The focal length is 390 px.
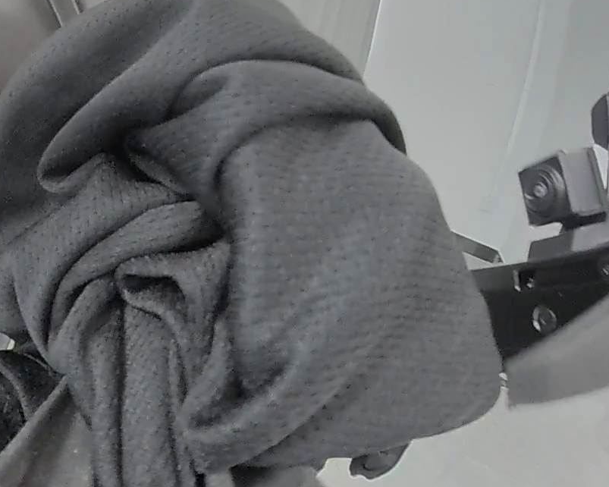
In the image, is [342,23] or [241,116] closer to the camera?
[241,116]

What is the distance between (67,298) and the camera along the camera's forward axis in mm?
79

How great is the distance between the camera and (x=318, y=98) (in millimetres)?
78

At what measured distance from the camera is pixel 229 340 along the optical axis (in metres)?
0.080

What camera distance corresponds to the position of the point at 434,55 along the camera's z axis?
2.160 meters

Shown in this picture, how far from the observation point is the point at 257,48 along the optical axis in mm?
75

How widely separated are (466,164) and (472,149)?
9.1 centimetres

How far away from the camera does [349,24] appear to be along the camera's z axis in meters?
1.776

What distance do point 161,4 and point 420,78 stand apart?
243.3 cm

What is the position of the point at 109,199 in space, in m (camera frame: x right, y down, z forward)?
(-0.042, -0.009, 0.079)

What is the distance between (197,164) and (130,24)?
3.4 cm

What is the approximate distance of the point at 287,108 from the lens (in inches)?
2.97

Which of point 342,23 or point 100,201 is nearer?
point 100,201

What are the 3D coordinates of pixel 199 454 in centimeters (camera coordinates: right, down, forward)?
(-1.7, 4.2, 7.4)

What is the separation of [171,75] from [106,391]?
2.65 inches

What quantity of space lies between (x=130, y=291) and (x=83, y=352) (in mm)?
18

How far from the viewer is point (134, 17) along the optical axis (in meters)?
0.069

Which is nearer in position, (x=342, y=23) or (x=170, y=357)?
(x=170, y=357)

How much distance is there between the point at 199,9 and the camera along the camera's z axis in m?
0.070

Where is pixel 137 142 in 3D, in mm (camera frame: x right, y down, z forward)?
(-36, -22, 79)

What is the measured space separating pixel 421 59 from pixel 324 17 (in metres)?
0.941
